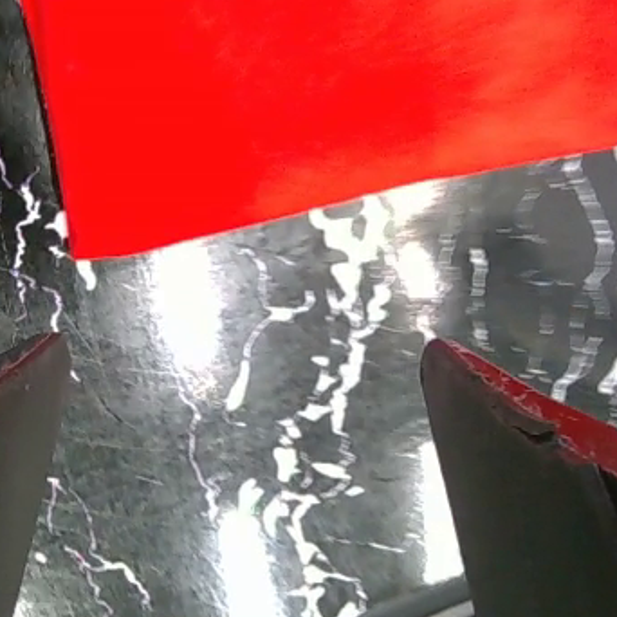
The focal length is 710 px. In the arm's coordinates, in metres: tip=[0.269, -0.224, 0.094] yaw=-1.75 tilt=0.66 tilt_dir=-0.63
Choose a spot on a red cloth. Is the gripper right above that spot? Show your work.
Red cloth: pixel (284, 22)
Where the gripper would land: (161, 257)
Gap right in the image ≈ 0.035 m
Gap up in the image ≈ 0.072 m
Image right, in the arm's axes = (cos(yaw), sin(yaw)) = (cos(-1.75), sin(-1.75)) = (-0.178, -0.984)
Image up, in the arm's axes = (-sin(yaw), cos(yaw)) = (0.984, -0.178)
Move = gap right × image right + gap up × image up = 0.035 × (-0.178, -0.984) + 0.072 × (0.984, -0.178) = (0.065, -0.047) m
Target = tip + move = (0.269, -0.224) + (0.065, -0.047) = (0.334, -0.271) m
Distance to move = √(0.065² + (-0.047)²) = 0.080 m
Lined up (within 0.02 m)? 0.080 ≥ 0.02, so no
